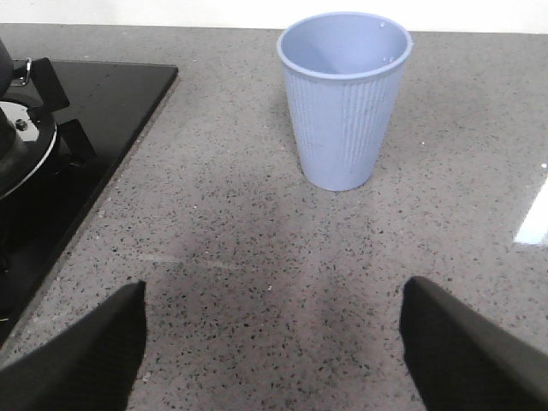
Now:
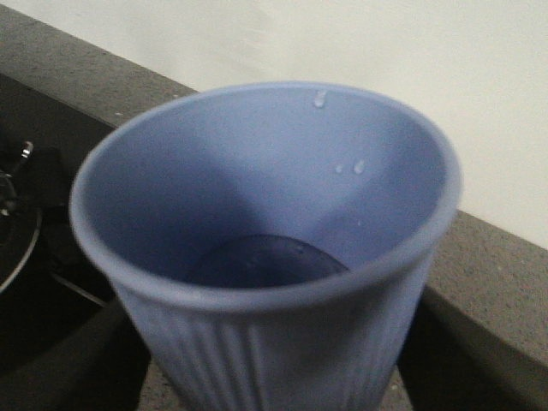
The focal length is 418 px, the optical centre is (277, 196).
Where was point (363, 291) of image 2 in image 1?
on the gripper
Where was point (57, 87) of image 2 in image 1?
[48, 52]
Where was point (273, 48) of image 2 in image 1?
out of view
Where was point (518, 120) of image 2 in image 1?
out of view
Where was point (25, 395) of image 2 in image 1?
on the gripper
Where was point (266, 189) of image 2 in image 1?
out of view
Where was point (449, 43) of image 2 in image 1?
out of view
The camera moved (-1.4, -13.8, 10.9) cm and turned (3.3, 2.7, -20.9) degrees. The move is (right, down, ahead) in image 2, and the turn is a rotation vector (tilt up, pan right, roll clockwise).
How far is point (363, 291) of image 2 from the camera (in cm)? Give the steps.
Match in image 1: it moves with the camera, so can't triangulate
Estimated depth ≈ 6.6 cm
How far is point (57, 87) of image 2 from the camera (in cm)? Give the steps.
Match in image 1: (48, 52)
Lens distortion: small
Corrected for the turn = (48, 52) rotated by (-3.3, -2.7, 20.9) degrees = (91, 0)
Parallax in y = 0 - 87 = -87 px
Pixels from centre = 0 - 196 = -196 px
Depth = (focal length × move down - pixels from centre × move ahead) / parallax = (418 × (-13.8) - (-196) × 10.9) / (-87) = (-5768.4 - (-2136.4)) / (-87) = -3632 / (-87) = 41.7 cm
